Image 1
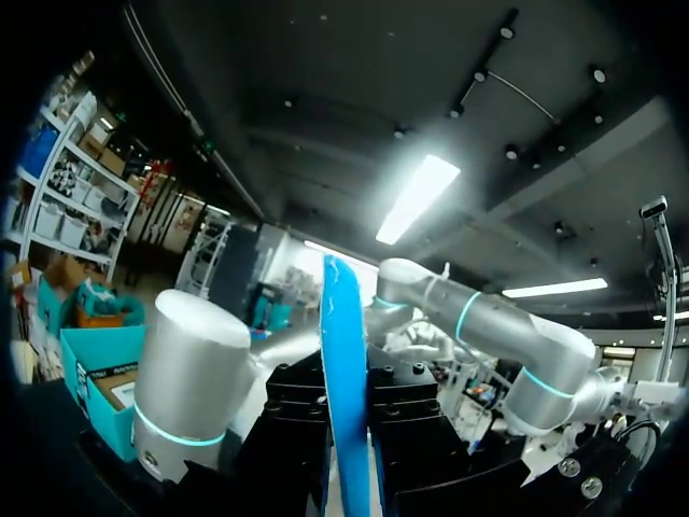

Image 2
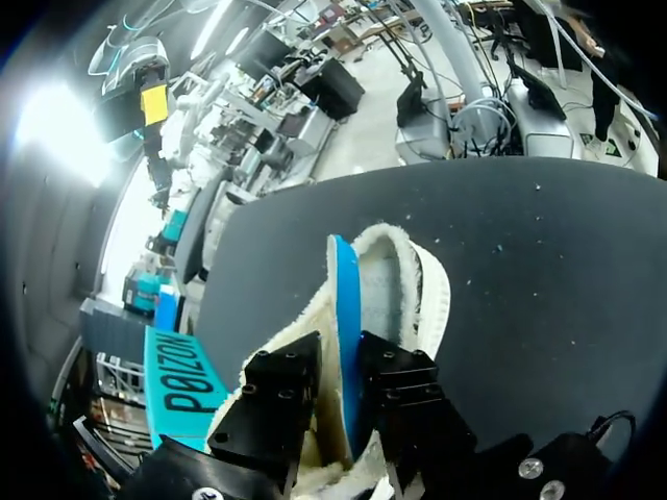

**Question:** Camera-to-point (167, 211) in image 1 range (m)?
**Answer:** 3.07 meters

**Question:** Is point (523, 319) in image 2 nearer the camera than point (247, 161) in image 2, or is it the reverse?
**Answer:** point (523, 319) in image 2

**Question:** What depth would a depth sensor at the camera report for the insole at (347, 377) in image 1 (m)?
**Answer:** 0.07 meters

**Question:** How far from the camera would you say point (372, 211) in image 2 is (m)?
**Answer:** 0.23 meters

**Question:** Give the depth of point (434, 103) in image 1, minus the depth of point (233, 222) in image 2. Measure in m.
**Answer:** 0.88 meters

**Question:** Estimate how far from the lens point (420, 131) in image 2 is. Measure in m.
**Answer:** 0.78 meters

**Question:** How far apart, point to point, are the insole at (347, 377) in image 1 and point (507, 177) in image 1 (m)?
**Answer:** 2.44 meters

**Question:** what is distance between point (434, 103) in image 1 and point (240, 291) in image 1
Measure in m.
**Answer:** 2.18 meters

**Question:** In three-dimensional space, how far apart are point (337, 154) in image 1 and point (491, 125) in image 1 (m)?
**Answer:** 1.73 meters

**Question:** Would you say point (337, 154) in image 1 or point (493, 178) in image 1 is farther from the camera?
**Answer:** point (337, 154) in image 1

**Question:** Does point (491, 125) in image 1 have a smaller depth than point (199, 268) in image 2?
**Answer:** nope

